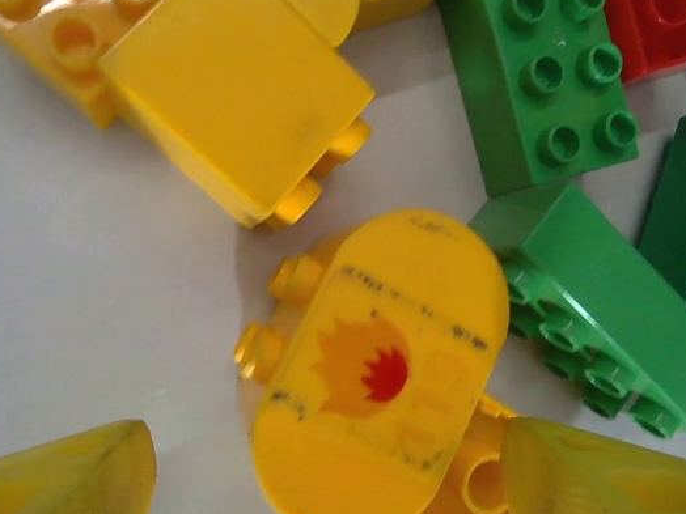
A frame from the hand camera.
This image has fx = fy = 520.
In this photo, does the rounded yellow brick located at x=377, y=374 lie less than 0.2 m from the point the shot was taken from? Yes or no?
Yes.

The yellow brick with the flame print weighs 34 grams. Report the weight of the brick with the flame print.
34 grams

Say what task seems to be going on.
The gripper seems to be getting ready to pick up a toy brick from a group of loose bricks.

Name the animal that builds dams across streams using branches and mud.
The beaver

Depth of the point at x=444, y=455 from the viewer? (in metres)
Approx. 0.097 m.

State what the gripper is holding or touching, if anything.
The gripper doesn't appear to be holding anything; its fingers are open around a yellow brick.

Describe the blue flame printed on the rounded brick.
The flame printed on the rounded brick is not blue; it is orange with a red center.

Along the viewing direction, how far away is the point at x=145, y=86? (in metres)
Approx. 0.083 m.

